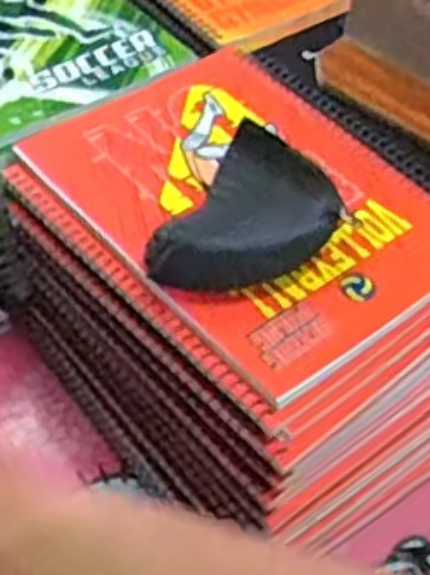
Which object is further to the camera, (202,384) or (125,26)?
(125,26)

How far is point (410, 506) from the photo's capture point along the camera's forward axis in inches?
19.73

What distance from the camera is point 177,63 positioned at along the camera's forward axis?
54.9 cm

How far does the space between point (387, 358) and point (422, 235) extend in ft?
0.217

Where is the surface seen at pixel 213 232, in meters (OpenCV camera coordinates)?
(-0.001, -0.025, 0.440)

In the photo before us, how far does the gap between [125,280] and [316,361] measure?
0.095 metres

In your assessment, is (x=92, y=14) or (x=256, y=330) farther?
(x=92, y=14)

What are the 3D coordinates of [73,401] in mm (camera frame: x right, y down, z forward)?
(-75, 60, 528)

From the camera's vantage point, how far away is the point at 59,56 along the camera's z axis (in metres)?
0.547

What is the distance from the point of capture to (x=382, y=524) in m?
0.491

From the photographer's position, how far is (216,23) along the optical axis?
0.576m

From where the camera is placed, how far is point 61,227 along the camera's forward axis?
46.7 centimetres

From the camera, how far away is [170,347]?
16.95 inches

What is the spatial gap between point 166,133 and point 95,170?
45 mm

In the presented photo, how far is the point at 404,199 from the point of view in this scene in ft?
1.591

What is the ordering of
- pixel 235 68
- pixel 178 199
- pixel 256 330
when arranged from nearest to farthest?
pixel 256 330 < pixel 178 199 < pixel 235 68

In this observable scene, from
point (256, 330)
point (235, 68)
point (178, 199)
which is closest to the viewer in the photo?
point (256, 330)

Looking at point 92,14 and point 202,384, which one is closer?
point 202,384

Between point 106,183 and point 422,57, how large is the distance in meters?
0.197

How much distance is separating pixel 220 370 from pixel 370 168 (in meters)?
0.150

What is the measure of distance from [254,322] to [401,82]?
0.623 ft

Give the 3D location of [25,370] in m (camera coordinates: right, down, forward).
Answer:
(-0.103, 0.044, 0.538)

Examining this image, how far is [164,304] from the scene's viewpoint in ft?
1.421
